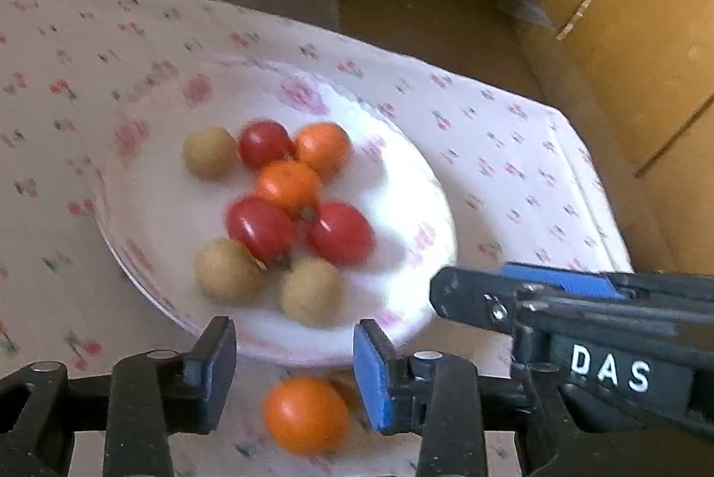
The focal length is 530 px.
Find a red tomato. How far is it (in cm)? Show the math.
Position in the image: (341, 232)
Endpoints: (314, 221), (373, 250)
Span in pixels = √((373 − 314)² + (250 − 221)²) = 66 px
Real span ≈ 3.3 cm
Depth = focal length × real span / span in pixels = 530 × 3.3 / 66 = 26.5 cm
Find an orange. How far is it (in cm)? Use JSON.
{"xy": [305, 413], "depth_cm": 19.6}
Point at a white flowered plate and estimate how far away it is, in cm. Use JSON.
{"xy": [159, 213], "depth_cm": 24.8}
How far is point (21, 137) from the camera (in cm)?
25.3
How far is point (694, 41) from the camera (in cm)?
68.6
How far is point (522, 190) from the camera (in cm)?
37.6
